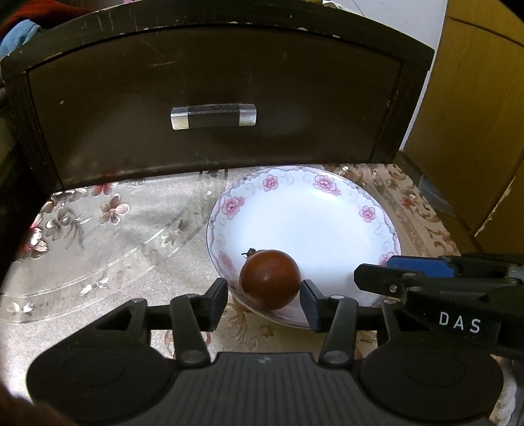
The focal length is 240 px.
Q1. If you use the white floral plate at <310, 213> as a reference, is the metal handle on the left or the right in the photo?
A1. left

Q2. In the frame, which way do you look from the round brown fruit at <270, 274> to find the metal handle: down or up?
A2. up

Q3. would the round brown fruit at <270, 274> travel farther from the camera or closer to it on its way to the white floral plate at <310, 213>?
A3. farther

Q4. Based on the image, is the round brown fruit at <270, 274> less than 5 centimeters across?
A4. yes

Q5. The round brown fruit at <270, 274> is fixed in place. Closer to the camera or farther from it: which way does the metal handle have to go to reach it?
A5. closer

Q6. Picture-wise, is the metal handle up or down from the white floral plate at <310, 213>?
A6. up

